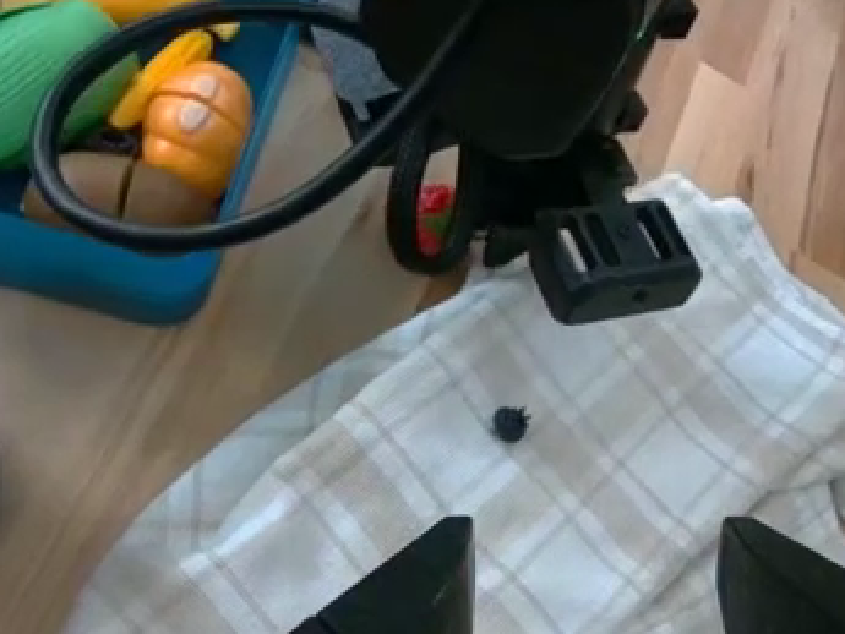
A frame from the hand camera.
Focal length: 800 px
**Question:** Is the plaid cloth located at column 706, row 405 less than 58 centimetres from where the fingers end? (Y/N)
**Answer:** Y

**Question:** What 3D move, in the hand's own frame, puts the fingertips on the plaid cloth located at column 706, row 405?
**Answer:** right: 6.9 centimetres; down: 6.7 centimetres; forward: 26.4 centimetres

